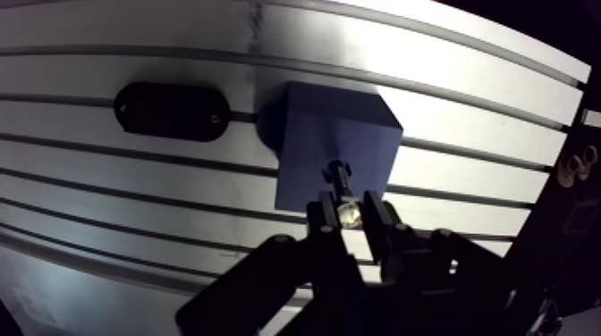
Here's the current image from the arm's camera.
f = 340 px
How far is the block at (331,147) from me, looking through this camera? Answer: About 0.217 metres.
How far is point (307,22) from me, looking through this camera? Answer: About 0.241 metres.
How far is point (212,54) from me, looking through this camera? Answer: About 0.262 metres.
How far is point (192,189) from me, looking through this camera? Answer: About 0.322 metres.
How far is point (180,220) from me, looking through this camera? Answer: About 0.342 metres.
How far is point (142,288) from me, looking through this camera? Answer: About 0.386 metres.
